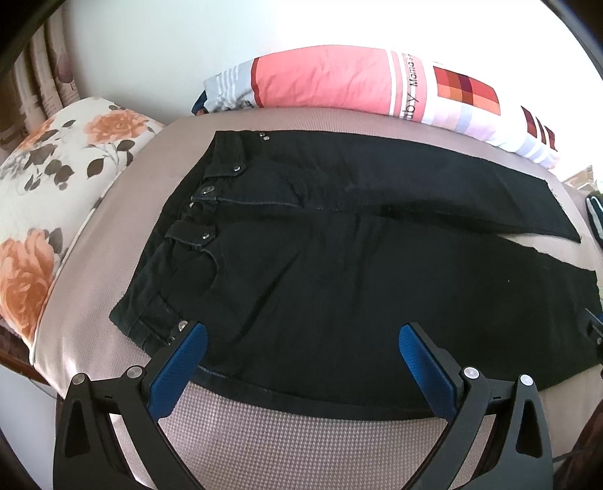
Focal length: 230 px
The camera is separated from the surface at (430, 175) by 11.3 inches.
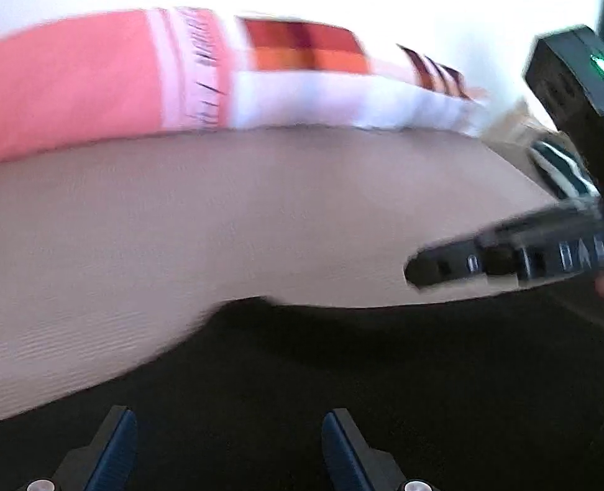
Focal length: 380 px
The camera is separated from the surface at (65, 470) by 2.6 inches.
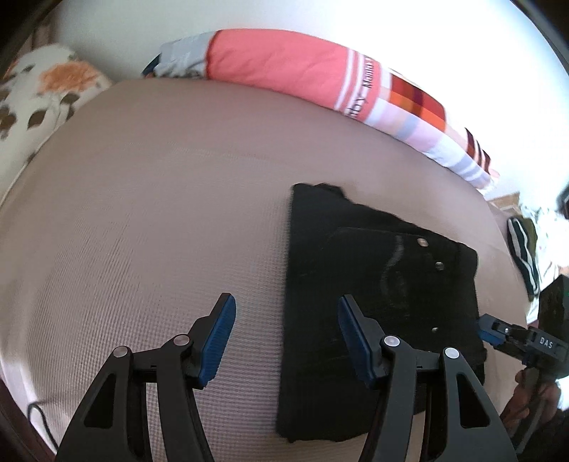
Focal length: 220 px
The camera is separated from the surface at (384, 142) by 16.1 inches.
